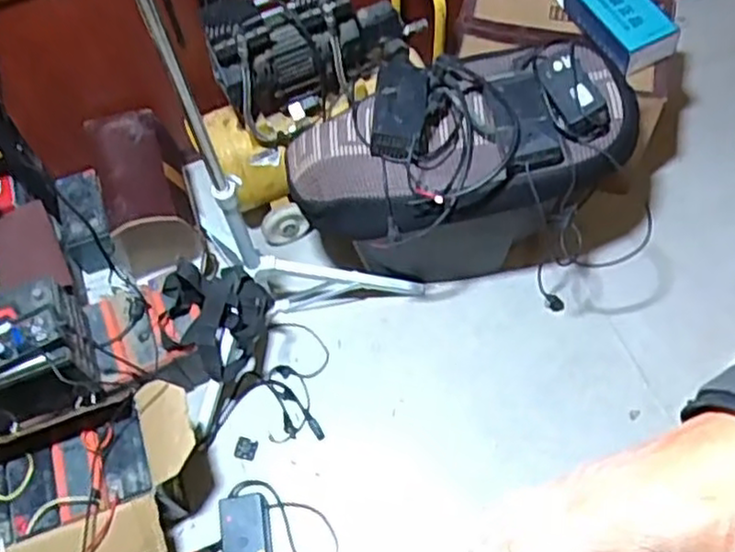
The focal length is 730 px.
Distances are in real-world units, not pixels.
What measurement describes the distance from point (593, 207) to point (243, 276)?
78.5cm

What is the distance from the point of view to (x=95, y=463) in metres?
1.177

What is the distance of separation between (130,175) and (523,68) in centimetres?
72.3

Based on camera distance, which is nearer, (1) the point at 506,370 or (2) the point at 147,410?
(2) the point at 147,410

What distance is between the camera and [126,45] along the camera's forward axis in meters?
1.295

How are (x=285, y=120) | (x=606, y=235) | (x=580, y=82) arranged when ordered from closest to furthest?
(x=580, y=82) → (x=285, y=120) → (x=606, y=235)

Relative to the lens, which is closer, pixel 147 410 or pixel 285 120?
pixel 147 410

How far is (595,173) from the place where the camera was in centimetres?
124.7

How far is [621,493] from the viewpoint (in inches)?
11.49

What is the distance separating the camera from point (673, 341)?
4.724 ft

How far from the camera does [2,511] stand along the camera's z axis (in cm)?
115.0

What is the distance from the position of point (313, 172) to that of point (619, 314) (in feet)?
2.278

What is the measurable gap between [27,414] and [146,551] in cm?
32.4

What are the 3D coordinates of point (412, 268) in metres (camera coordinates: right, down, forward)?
(0.094, -0.016, 1.505)

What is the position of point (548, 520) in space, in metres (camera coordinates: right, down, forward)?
(0.072, 0.097, 0.290)

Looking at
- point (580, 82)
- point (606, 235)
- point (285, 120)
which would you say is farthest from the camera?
point (606, 235)

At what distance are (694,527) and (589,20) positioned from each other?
130.4 cm

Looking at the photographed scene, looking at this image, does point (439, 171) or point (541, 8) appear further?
point (541, 8)

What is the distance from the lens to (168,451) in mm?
1171

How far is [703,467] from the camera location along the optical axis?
288mm

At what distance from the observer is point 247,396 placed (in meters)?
1.417

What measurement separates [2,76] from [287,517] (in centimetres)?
93.3

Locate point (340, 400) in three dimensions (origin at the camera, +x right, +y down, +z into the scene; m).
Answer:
(-0.053, 0.242, 1.418)
